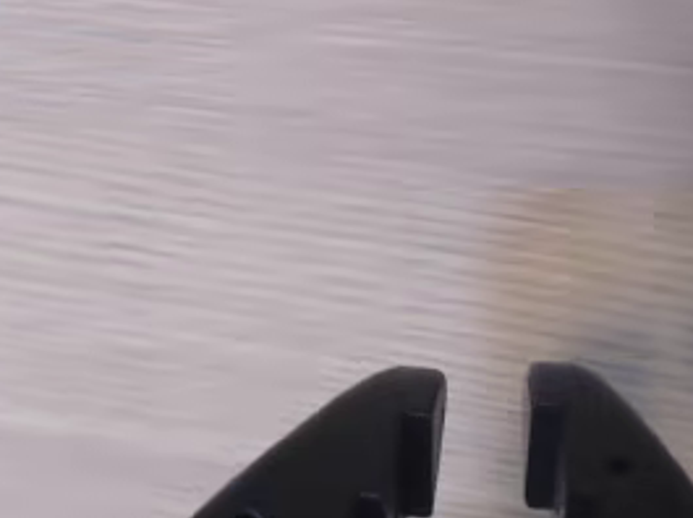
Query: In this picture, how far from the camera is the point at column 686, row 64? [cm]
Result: Roughly 15.7 cm from the viewpoint.
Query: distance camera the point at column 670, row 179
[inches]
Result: The depth is 6.3 in.
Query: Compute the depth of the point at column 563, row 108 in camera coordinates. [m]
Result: It's about 0.160 m away.
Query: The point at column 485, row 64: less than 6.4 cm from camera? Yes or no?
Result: no
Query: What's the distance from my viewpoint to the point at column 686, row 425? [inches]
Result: 6.6 in.
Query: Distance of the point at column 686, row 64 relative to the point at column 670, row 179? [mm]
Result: They're about 16 mm apart.
